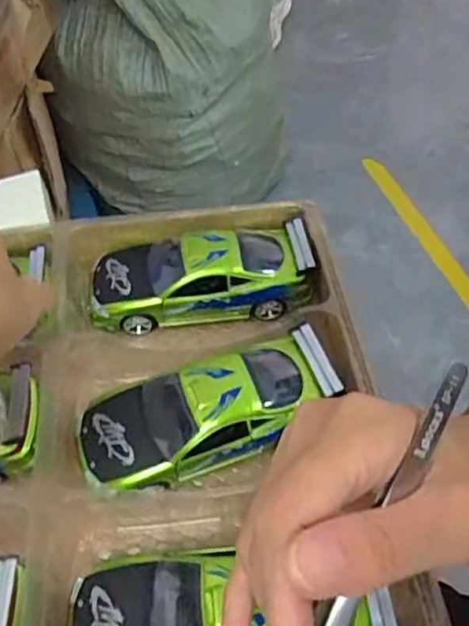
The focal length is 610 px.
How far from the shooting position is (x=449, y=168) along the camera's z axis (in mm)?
1452

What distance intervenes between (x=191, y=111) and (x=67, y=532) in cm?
85.1

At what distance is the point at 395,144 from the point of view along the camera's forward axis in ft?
5.020

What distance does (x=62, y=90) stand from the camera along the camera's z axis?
1004mm

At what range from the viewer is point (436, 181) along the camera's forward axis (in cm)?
143.4

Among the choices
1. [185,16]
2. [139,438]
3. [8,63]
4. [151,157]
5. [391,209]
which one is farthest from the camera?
[391,209]

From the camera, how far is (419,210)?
139.7 centimetres

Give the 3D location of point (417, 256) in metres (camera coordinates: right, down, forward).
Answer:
(0.395, -0.125, 1.335)

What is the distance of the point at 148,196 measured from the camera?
120.5cm

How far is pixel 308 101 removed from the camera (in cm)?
153.6

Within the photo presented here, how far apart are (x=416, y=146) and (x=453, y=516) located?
147.3 centimetres

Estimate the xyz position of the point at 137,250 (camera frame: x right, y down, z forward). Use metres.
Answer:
(-0.059, -0.038, 0.364)

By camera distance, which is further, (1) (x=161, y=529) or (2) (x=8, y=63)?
(2) (x=8, y=63)

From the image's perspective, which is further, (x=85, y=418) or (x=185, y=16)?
(x=185, y=16)

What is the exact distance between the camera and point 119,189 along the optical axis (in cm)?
119.6

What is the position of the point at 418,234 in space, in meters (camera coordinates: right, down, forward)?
(0.407, -0.177, 1.369)

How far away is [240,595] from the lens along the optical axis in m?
0.223

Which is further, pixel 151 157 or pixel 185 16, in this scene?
pixel 151 157

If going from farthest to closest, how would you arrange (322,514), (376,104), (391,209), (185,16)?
1. (376,104)
2. (391,209)
3. (185,16)
4. (322,514)

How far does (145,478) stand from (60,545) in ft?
0.174

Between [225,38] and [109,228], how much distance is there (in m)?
0.709

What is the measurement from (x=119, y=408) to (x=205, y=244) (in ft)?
0.344

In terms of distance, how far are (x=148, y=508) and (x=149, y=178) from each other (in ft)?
3.047
